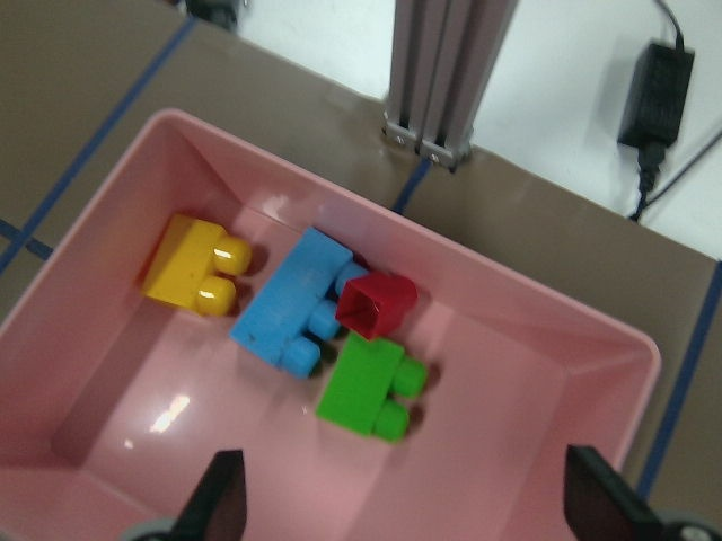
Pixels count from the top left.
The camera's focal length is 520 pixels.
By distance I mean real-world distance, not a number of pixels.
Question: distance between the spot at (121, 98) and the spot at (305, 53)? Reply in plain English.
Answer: About 0.188 m.

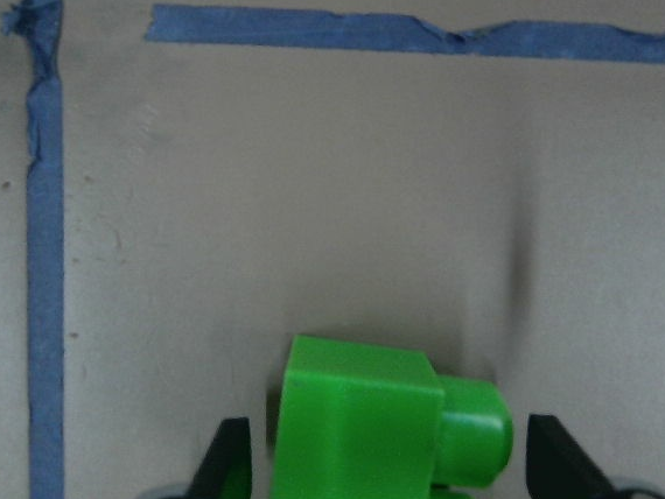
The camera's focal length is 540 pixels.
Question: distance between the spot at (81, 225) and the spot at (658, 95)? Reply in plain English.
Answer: About 0.167 m.

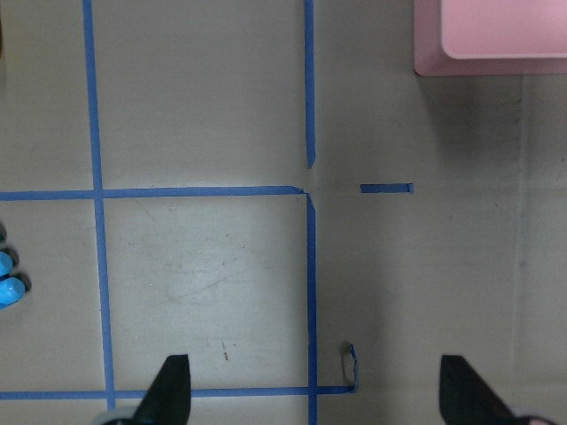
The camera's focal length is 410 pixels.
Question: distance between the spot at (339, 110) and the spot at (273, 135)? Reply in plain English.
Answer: About 0.079 m.

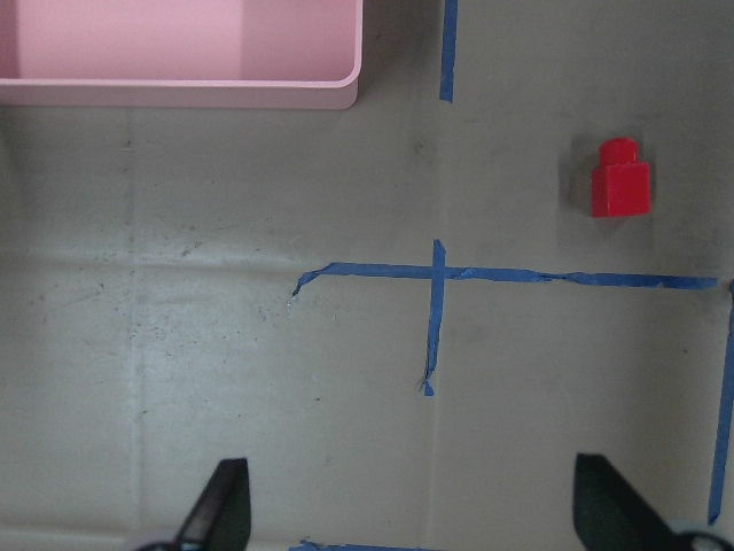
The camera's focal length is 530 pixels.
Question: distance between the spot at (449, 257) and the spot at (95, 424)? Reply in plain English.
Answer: About 0.330 m.

